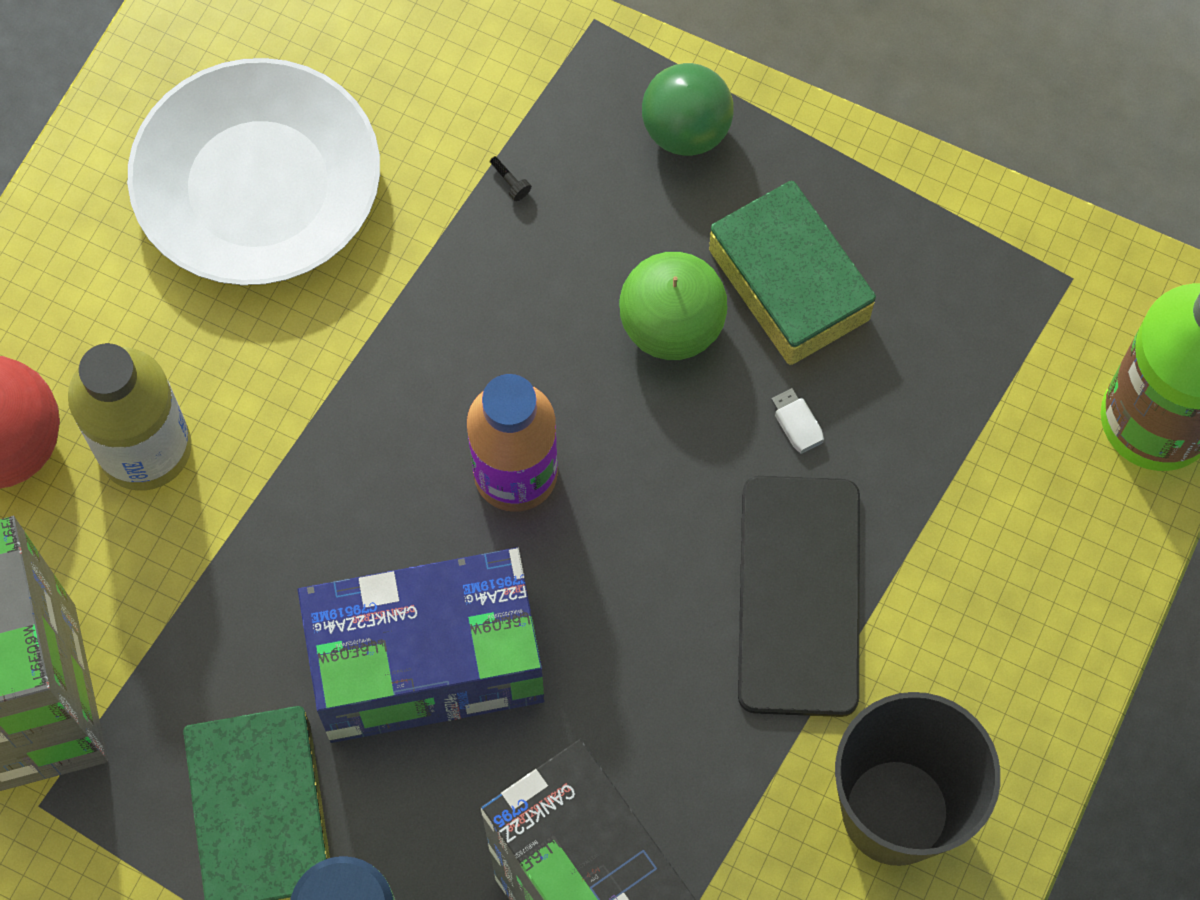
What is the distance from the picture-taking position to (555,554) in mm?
1442

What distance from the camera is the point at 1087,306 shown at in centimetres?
149.9

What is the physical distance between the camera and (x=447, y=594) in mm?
1356

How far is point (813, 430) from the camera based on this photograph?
4.791 feet

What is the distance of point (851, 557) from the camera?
143.3 centimetres

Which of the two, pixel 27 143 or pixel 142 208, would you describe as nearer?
pixel 142 208

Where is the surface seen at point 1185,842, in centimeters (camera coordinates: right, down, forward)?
(52.2, 35.0, 218.6)

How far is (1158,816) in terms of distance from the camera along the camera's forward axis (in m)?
2.194

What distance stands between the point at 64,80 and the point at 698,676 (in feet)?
4.242

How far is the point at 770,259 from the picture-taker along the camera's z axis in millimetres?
1472

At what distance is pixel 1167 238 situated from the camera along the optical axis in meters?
1.515

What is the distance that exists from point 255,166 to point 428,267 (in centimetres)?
12.8

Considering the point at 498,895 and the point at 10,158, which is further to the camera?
the point at 10,158

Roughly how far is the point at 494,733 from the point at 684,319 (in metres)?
0.265

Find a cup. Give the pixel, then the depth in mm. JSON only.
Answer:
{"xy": [915, 777], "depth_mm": 1392}

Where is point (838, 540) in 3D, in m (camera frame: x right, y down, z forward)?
(0.140, 0.053, 1.437)

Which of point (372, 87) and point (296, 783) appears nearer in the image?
point (296, 783)

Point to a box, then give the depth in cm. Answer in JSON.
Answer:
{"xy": [421, 645], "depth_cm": 134.5}

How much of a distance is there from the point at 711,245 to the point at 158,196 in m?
0.341
